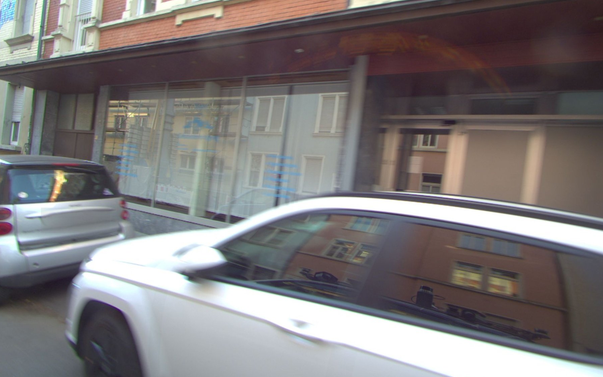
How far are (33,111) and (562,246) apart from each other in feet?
43.8

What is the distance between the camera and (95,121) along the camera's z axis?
869 centimetres

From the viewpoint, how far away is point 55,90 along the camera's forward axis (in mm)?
9953

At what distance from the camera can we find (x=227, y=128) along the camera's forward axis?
283 inches

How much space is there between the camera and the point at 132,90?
28.6ft

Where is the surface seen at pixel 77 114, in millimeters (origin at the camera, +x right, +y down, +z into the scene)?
(-6590, -2099, 9893)

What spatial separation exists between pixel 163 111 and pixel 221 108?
129 cm

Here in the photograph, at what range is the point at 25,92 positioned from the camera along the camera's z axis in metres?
10.9

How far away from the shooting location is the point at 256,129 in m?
6.84

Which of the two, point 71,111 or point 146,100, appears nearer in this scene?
point 146,100

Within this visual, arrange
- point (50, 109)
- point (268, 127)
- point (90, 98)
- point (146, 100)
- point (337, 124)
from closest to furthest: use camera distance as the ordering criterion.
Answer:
point (337, 124)
point (268, 127)
point (146, 100)
point (90, 98)
point (50, 109)

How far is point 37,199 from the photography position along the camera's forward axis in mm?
3586

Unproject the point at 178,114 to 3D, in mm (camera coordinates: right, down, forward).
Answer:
(-2939, -1707, 7997)

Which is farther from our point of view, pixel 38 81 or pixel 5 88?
pixel 5 88

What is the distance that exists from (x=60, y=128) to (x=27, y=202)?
8.56 metres

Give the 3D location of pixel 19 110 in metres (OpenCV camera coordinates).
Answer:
(-9.65, -2.56, 11.54)

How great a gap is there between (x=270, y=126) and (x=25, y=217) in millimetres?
4160

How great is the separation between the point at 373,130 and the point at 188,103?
15.4 ft

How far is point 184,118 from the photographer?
788cm

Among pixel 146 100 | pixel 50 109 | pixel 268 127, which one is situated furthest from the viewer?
pixel 50 109

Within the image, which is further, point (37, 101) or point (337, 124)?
point (37, 101)

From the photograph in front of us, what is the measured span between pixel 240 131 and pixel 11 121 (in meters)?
10.5

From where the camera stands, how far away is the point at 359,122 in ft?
15.6
